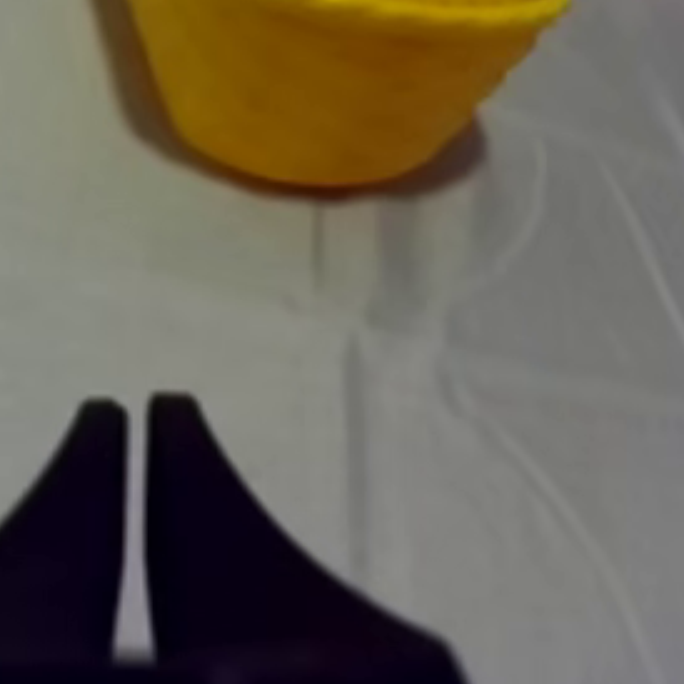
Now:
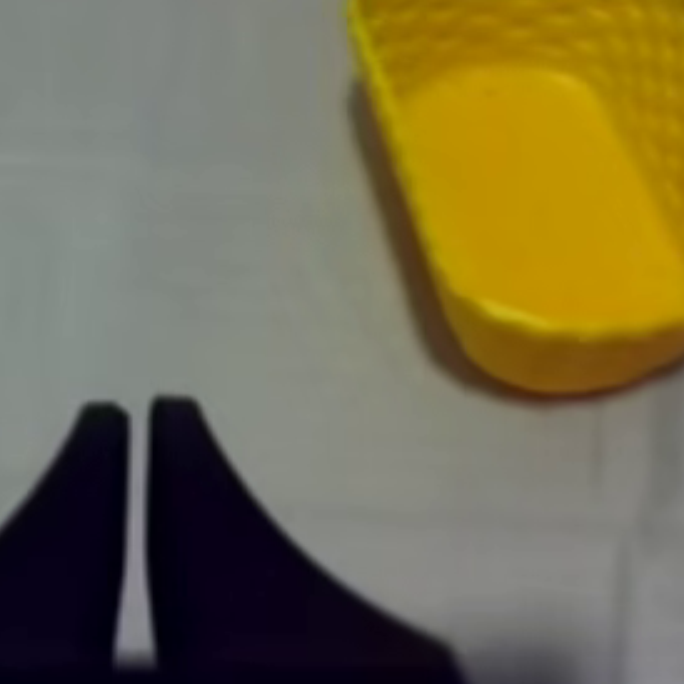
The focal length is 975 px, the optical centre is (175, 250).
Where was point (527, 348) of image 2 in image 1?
[258, 35]
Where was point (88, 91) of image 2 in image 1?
out of view
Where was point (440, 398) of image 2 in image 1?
[141, 167]
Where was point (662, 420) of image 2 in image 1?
[391, 235]
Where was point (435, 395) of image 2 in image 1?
[136, 163]
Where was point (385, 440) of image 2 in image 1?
[74, 191]
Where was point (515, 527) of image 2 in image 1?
[223, 300]
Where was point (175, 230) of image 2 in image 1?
out of view
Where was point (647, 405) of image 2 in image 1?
[376, 220]
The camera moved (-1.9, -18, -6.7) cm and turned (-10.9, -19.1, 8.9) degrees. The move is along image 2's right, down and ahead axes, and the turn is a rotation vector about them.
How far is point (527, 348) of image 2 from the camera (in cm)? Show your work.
In image 1: (258, 35)
Lens distortion: too large to triangulate
Estimated depth ≈ 34.7 cm
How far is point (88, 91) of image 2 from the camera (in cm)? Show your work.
In image 1: out of view, so can't triangulate
Estimated depth ≈ 53.5 cm
